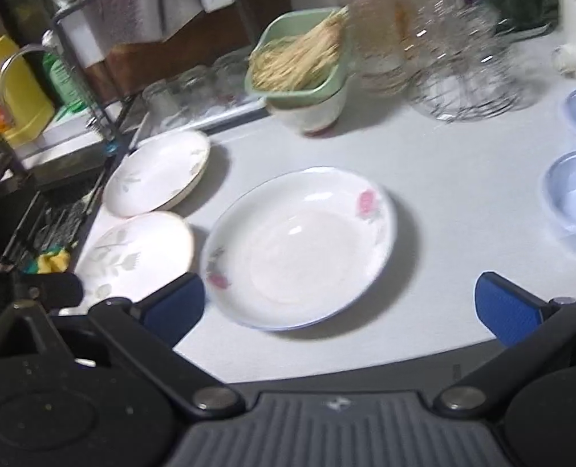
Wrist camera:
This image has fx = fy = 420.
camera-to-pink-flower plate at (300, 248) distance (m): 0.45
3D distance between the pink-flower plate at (300, 248) and the point at (527, 441) (m): 0.40
3D dist the point at (290, 349) to the point at (547, 201) (m): 0.27
depth at the point at (239, 332) (m): 0.41
distance camera to the point at (527, 441) (m): 0.05
farther target (the point at (208, 35), the point at (547, 201)): point at (208, 35)
depth of the point at (290, 349) (m): 0.38
the point at (94, 125) distance from viewpoint (m): 0.79
